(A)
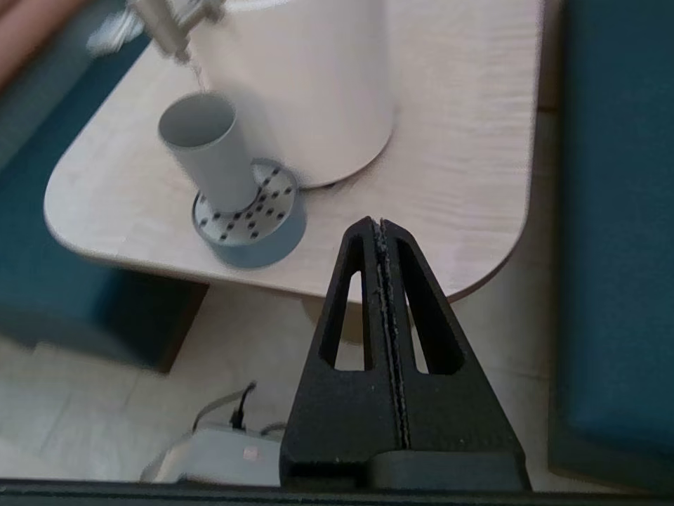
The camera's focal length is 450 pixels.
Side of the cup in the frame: left.
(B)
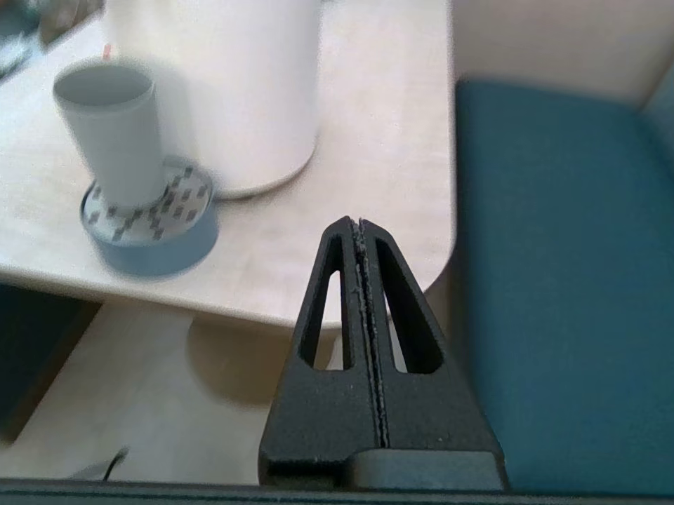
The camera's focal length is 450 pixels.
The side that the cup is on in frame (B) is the left.
